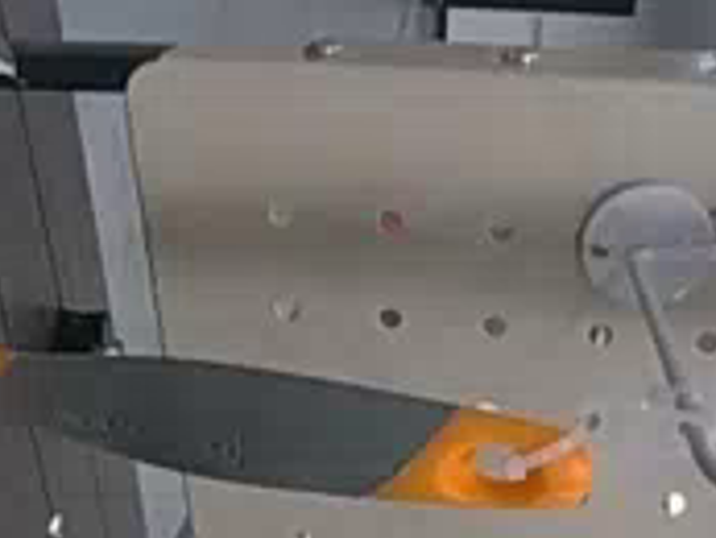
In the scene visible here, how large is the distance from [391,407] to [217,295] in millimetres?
110

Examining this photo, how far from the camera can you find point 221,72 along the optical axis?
0.229 metres

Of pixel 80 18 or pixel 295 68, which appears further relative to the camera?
pixel 80 18

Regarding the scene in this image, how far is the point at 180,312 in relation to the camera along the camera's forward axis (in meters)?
0.262

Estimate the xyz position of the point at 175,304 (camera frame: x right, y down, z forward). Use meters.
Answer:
(-0.052, 0.011, 0.262)

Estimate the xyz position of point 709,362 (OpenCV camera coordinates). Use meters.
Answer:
(0.096, 0.026, 0.239)

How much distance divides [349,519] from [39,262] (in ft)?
1.682

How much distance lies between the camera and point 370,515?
0.936ft

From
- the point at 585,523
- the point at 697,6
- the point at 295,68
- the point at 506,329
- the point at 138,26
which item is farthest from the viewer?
the point at 697,6

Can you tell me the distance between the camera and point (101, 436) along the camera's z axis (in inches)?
6.62

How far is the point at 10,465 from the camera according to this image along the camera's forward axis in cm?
70.1

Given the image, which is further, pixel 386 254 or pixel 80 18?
pixel 80 18

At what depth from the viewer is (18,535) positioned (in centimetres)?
71.8

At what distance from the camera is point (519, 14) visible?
436.6 centimetres

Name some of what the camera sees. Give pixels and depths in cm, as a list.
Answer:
- peg (502, 461): 15.5 cm

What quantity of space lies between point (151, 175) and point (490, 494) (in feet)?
0.437

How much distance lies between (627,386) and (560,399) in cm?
1.9

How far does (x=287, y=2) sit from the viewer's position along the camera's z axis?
2.275 m
